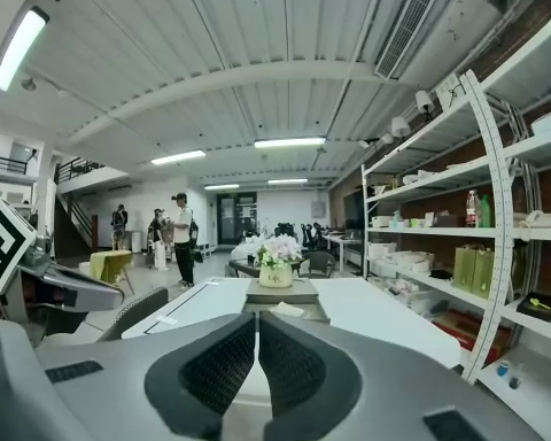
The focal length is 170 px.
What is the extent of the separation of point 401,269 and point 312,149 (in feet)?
10.735

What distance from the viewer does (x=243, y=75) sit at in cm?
160.9

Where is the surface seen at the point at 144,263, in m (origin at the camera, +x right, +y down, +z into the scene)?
(-3.815, 1.246, 4.149)

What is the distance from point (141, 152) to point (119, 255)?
2.570m

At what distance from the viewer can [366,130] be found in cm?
309.9

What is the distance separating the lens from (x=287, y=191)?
5480 mm

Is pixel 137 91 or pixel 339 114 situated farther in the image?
pixel 339 114

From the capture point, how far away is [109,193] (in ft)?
14.012

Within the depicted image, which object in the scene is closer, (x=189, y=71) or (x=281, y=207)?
(x=189, y=71)

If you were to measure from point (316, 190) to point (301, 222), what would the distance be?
116.3cm

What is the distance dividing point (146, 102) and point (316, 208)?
4.991 meters

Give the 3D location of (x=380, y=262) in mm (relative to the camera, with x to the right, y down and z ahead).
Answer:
(1308, 503, 1982)

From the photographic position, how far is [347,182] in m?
4.810

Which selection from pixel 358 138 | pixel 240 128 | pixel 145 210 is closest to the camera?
pixel 240 128

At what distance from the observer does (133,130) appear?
2316 mm

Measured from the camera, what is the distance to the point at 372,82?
185.6cm

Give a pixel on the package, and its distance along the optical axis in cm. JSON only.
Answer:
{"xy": [285, 308], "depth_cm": 50.4}

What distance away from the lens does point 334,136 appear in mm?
3392
